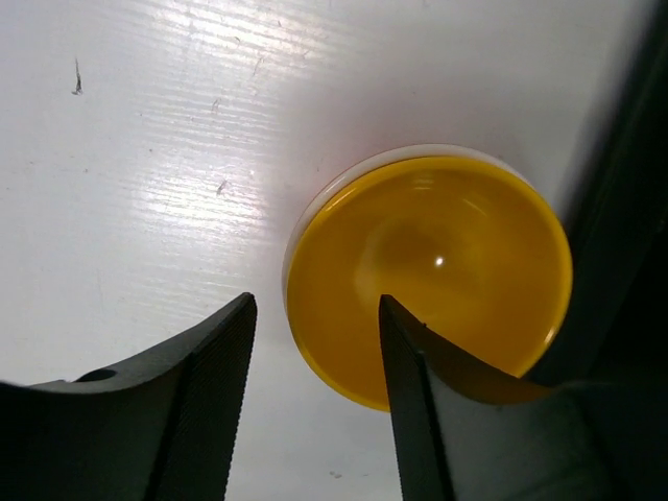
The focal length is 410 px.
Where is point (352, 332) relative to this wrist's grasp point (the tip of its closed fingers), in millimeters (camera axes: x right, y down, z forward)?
(15, 19, 42)

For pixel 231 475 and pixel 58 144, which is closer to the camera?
pixel 58 144

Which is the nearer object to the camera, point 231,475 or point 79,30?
point 79,30

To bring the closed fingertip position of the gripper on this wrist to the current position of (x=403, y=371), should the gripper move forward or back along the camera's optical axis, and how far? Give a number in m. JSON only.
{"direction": "back", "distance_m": 0.052}

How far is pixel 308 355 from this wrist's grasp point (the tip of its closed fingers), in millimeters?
29

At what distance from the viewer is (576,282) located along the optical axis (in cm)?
18.4

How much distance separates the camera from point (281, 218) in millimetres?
216

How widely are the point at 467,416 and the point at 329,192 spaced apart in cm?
11.0

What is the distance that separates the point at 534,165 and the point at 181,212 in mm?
184

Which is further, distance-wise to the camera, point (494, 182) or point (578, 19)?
point (578, 19)

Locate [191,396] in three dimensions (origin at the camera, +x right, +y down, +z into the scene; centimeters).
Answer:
(-2.8, 2.9, 8.1)

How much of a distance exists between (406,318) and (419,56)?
0.132 m

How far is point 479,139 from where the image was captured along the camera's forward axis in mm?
202

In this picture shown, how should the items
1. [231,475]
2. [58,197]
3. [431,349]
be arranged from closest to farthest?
[431,349] → [58,197] → [231,475]

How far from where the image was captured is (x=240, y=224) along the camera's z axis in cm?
21.6

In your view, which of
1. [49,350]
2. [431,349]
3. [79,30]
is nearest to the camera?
[431,349]

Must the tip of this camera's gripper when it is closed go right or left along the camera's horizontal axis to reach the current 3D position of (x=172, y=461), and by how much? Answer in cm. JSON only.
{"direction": "left", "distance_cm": 2.3}

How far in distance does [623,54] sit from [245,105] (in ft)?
0.587

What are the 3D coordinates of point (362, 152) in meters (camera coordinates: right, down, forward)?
(0.015, -0.050, 0.204)

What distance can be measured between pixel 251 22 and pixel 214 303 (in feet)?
0.476

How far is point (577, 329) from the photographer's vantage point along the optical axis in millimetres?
185

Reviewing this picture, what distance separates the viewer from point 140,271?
0.739 ft

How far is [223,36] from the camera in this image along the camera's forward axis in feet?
0.600

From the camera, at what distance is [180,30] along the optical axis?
18.2cm

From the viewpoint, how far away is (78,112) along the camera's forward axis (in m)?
0.194

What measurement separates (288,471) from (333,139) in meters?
0.227

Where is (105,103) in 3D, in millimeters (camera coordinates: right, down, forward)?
(-108, -71, 192)
